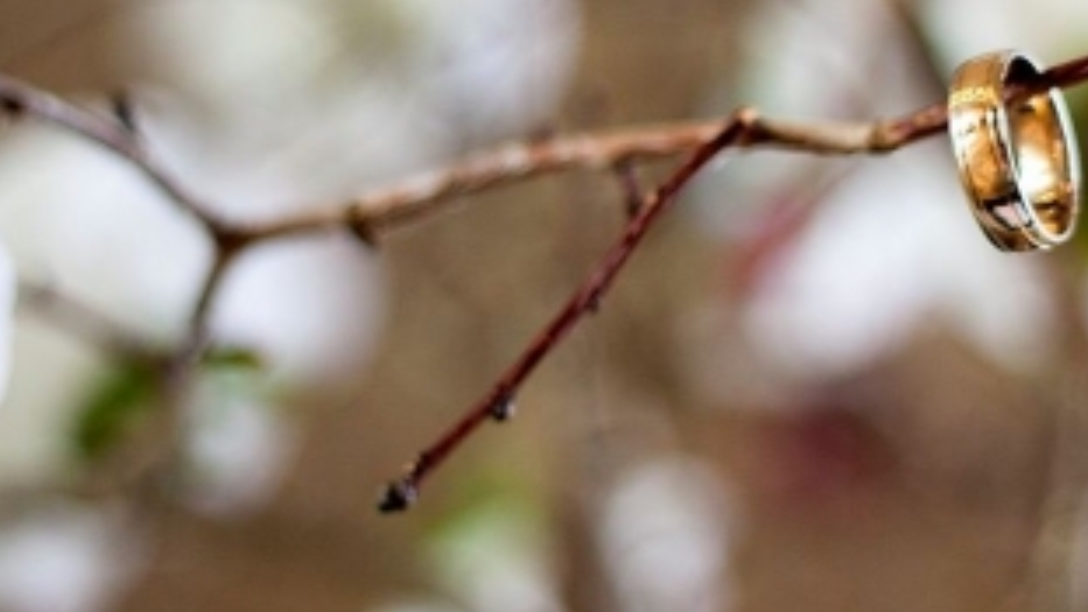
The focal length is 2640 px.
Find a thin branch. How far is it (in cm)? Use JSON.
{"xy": [564, 316], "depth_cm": 27.4}
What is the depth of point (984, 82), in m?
0.264
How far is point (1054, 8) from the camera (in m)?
0.406
